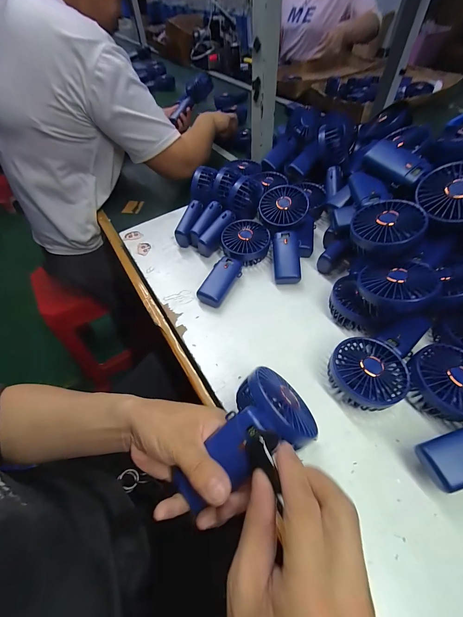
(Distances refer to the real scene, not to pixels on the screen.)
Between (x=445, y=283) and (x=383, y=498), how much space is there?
27.1 cm

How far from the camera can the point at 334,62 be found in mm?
1404

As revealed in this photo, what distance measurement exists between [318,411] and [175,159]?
1.930 ft

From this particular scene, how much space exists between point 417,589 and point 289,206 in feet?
1.62

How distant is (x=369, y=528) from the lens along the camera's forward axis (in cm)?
26.2

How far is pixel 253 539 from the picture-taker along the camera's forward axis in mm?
162

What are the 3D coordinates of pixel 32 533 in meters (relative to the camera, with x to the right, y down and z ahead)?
(-0.182, 0.205, 0.234)

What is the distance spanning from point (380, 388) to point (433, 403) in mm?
56

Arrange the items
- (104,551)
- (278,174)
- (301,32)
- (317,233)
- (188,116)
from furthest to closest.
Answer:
(301,32)
(188,116)
(278,174)
(317,233)
(104,551)

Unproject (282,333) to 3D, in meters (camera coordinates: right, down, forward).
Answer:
(0.077, 0.037, 0.401)

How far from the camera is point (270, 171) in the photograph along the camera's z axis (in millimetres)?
595

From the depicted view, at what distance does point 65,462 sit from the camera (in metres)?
0.39

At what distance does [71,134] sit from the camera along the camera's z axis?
53.0 cm

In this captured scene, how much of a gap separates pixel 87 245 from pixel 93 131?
0.26 m

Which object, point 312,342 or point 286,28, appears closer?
point 312,342

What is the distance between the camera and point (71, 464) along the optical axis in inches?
15.26

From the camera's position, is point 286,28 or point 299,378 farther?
point 286,28

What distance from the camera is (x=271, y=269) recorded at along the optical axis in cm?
47.4

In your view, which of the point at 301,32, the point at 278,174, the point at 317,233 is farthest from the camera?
the point at 301,32

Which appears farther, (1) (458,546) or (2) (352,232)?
(2) (352,232)

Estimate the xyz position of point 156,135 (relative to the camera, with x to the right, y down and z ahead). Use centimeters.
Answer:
(-16.3, -37.4, 56.4)

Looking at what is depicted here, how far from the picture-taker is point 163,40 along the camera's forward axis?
5.770ft

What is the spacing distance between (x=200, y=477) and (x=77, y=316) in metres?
0.82
